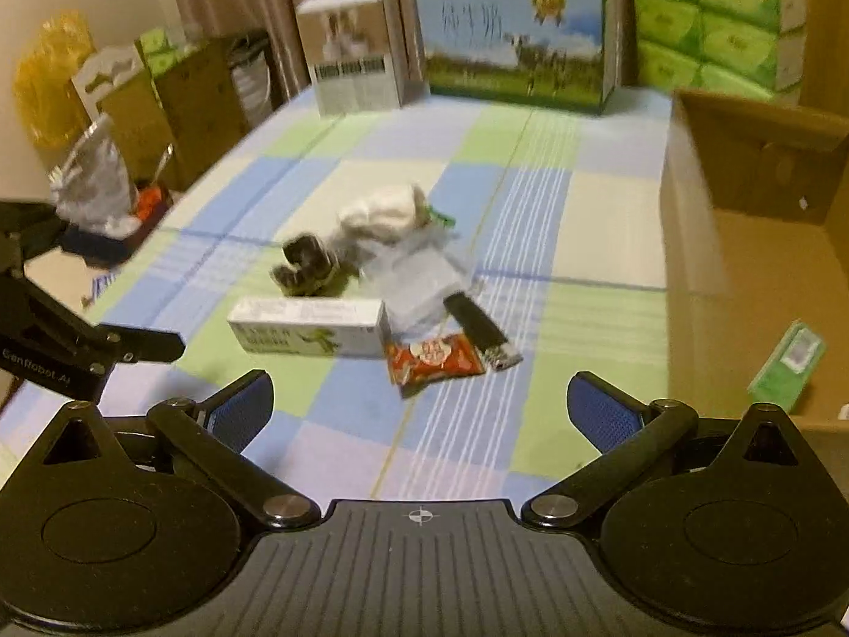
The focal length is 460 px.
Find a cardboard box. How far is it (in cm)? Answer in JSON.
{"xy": [310, 327], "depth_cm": 33.6}
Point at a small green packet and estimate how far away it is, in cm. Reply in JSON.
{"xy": [782, 378], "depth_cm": 20.4}
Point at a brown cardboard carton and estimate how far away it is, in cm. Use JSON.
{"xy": [785, 211], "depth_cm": 37.0}
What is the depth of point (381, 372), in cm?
34.0
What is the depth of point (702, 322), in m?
0.214
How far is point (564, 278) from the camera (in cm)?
38.2
